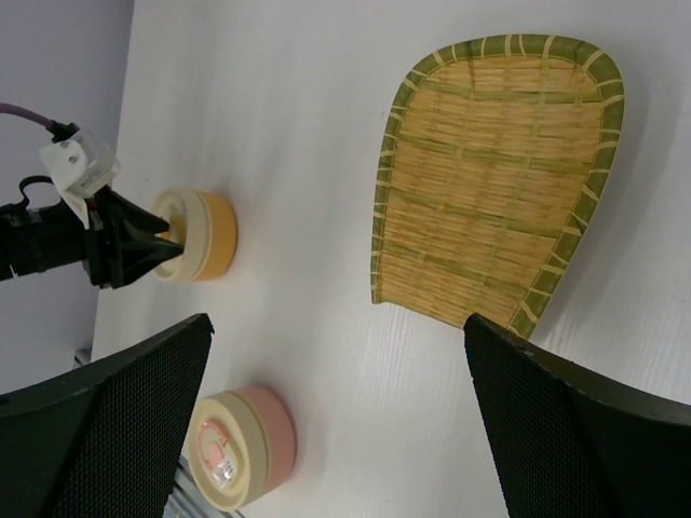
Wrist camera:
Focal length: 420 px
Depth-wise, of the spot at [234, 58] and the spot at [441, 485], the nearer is the spot at [441, 485].
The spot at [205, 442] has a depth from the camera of 44.6 centimetres.
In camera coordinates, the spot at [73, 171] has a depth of 32.9 centimetres.
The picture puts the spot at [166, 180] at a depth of 63.6 centimetres.
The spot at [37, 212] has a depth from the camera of 37.0 centimetres.
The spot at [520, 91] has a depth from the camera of 29.8 centimetres.
